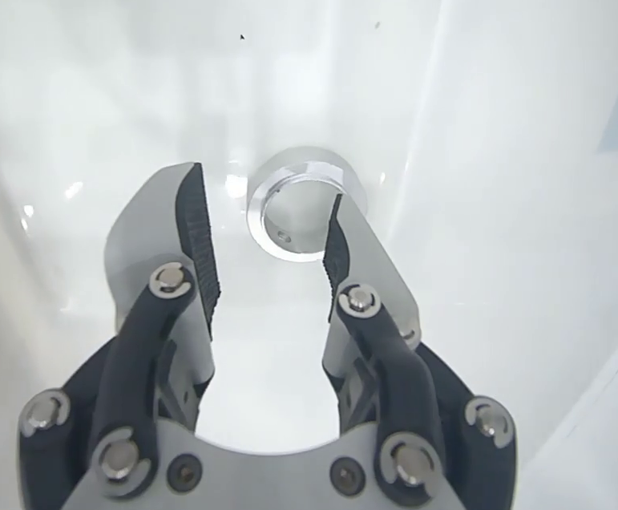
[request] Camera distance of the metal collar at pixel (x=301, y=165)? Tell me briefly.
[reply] Looks like 14.6 cm.
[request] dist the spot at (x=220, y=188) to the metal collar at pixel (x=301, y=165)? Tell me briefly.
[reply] The distance is about 3.7 cm.
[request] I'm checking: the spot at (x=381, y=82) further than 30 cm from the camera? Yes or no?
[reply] No
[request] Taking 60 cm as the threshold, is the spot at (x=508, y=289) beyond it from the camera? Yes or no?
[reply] No
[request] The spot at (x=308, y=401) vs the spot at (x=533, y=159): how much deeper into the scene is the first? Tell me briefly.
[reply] I'd say 9.5 cm.
